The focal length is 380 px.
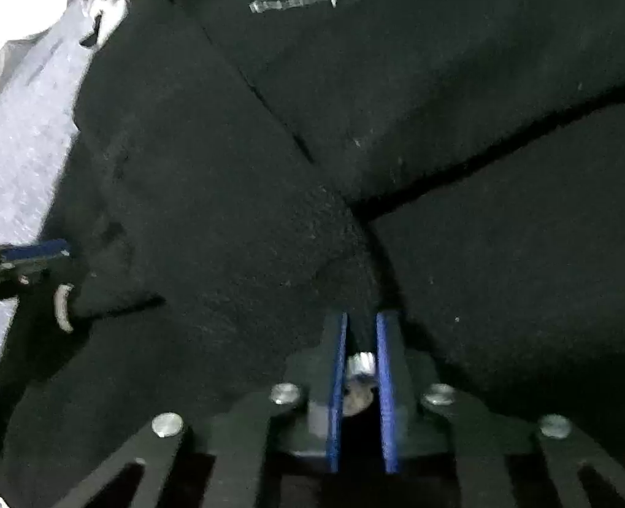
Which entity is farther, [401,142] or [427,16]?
[427,16]

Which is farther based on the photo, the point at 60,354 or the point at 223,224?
the point at 60,354

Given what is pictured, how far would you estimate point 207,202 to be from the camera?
0.581 feet

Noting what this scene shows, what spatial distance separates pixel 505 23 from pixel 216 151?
16.3 centimetres

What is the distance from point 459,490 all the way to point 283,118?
0.594ft

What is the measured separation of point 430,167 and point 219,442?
12.5 centimetres

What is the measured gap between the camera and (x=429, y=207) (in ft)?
0.48

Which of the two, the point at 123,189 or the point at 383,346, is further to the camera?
the point at 123,189

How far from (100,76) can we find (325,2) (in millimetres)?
208

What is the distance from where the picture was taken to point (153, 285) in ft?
0.59

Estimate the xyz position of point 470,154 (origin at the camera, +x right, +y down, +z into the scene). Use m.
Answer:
(0.063, -0.040, 0.139)

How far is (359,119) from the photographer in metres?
0.16

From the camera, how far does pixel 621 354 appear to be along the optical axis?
93 mm

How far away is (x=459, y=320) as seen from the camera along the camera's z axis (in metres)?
0.12

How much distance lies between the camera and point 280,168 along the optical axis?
0.17m

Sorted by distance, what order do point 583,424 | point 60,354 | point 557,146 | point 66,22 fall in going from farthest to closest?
point 66,22 → point 60,354 → point 557,146 → point 583,424

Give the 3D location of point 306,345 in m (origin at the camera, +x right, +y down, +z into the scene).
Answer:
(-0.003, 0.034, 0.139)

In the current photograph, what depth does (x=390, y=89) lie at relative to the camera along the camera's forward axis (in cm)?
16.2

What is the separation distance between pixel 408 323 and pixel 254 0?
28.1 cm

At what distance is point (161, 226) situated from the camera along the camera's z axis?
0.610 ft

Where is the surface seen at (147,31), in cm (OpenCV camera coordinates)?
(-15.1, -18.8, 26.5)

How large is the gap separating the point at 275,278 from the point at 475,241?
79 mm

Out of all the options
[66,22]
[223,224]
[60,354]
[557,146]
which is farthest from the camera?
[66,22]
